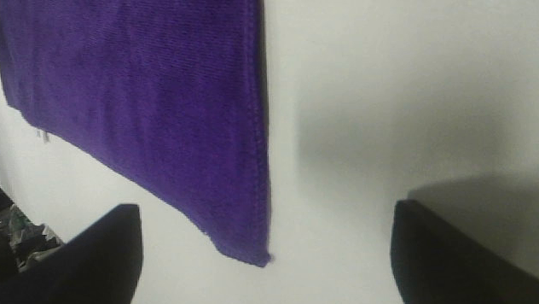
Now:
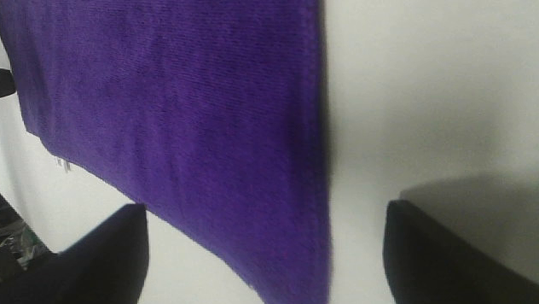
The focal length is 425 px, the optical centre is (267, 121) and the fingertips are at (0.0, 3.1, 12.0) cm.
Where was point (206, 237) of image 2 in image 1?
[169, 193]
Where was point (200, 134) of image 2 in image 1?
[160, 95]
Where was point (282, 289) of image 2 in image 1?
[229, 231]
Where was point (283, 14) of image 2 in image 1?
out of view
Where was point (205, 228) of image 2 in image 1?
[168, 184]
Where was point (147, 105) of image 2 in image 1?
[115, 71]
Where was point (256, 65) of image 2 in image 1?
[206, 26]
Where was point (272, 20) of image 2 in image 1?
out of view
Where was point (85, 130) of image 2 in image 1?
[61, 100]
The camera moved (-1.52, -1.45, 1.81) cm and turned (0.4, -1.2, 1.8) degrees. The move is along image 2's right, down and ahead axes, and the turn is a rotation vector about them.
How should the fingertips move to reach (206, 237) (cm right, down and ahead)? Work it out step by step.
Same point in image 1: (169, 193)
Lens distortion: small
Without the rotation = (169, 193) rotated by (-0.4, 1.2, -1.8) degrees = (181, 199)
Shift in y = 199 - 237 = -38 px
Pixels from centre = 199 - 121 = 78 px
Depth = (focal length * move down - pixels from centre * move ahead) / shift = (425 * (-1.45) - 78 * 1.81) / (-38) = (-616.25 - 141.18) / (-38) = -757.43 / (-38) = 19.9 cm
Right of the camera = (x - centre x) * depth / focal length = (206 - 267) * 19.9 / 425 = -2.9 cm
Down from the camera = (y - centre y) * depth / focal length = (237 - 121) * 19.9 / 425 = 5.4 cm
From the fingertips = (right, down, depth) - fingertips = (-2.9, 5.4, 19.9) - (0.0, 3.1, 12.0) = (-2.9, 2.3, 7.9) cm
Would the fingertips close on that exact spot? no
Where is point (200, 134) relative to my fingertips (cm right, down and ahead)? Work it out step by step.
Same point in image 1: (160, 95)
Lens distortion: small
Without the rotation = (160, 95) rotated by (-0.4, 1.2, -1.8) degrees = (169, 101)
Shift in y = 101 - 134 = -33 px
Pixels from centre = 101 - 121 = -20 px
Depth = (focal length * move down - pixels from centre * move ahead) / shift = (425 * (-1.45) - (-20) * 1.81) / (-33) = (-616.25 - (-36.2)) / (-33) = -580.05 / (-33) = 17.6 cm
Right of the camera = (x - centre x) * depth / focal length = (200 - 267) * 17.6 / 425 = -2.8 cm
Down from the camera = (y - centre y) * depth / focal length = (134 - 121) * 17.6 / 425 = 0.5 cm
From the fingertips = (right, down, depth) - fingertips = (-2.8, 0.5, 17.6) - (0.0, 3.1, 12.0) = (-2.8, -2.6, 5.6) cm
Would the fingertips close on that exact spot? no
